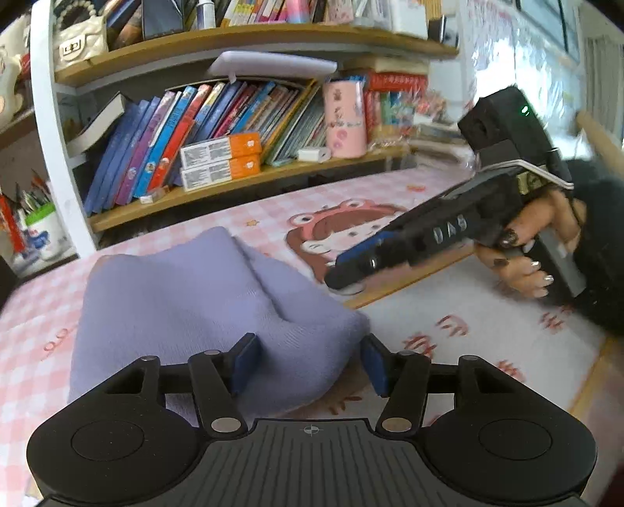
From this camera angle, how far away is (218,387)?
75 mm

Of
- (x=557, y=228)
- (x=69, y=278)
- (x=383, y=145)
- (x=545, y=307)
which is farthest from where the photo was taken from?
(x=383, y=145)

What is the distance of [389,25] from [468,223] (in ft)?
1.908

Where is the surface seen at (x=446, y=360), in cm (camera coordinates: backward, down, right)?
(-18.9, 6.6, 9.7)

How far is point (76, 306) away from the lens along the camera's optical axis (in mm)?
282

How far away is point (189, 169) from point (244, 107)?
0.169 m

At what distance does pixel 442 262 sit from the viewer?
0.983 ft

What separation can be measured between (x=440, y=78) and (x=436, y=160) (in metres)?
0.327

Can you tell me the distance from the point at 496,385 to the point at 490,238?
0.137 meters

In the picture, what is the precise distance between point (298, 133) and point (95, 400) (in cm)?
61.3

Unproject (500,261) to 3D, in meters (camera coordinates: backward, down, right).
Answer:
(-0.189, -0.006, 0.144)

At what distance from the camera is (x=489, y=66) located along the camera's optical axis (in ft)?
3.273

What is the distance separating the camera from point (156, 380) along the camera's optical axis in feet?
0.242

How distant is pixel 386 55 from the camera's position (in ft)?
1.881

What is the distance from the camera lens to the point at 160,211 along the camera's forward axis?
0.502 metres

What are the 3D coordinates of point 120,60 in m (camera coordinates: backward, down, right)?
(-0.318, -0.360, -0.331)

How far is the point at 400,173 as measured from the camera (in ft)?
1.994

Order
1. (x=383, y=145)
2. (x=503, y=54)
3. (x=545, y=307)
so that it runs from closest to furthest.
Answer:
(x=545, y=307) < (x=383, y=145) < (x=503, y=54)

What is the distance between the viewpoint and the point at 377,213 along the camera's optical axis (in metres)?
0.422

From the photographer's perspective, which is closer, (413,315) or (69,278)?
(413,315)

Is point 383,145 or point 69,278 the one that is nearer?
point 69,278

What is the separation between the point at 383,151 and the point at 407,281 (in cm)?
44.8

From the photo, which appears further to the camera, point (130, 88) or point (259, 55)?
point (130, 88)
